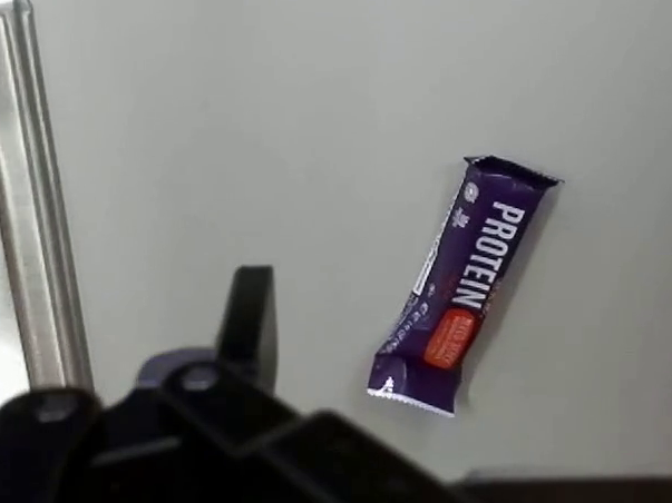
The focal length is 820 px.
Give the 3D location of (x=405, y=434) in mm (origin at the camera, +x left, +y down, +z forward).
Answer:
(-39, 102, 463)

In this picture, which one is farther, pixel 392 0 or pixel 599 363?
pixel 599 363

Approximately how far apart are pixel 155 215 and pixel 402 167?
12.8cm

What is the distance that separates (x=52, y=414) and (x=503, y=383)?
1.209 ft

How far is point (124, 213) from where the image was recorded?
416mm

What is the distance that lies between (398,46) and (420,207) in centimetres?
8.2

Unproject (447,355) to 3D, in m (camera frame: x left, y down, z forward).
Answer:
(-0.057, 0.053, 0.423)

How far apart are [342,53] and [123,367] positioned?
0.684 ft

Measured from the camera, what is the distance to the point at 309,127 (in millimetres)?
398

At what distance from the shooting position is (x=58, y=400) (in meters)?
0.110

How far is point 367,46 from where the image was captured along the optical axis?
1.253 feet

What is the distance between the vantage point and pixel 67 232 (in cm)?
42.0

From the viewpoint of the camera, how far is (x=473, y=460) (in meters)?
0.468

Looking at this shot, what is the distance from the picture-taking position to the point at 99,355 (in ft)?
1.469

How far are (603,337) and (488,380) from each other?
6.5 centimetres

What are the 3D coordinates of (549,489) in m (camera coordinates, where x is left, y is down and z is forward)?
(-0.025, 0.028, 0.098)

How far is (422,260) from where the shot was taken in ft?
1.390

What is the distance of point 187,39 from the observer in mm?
382

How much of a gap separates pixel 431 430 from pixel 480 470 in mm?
38
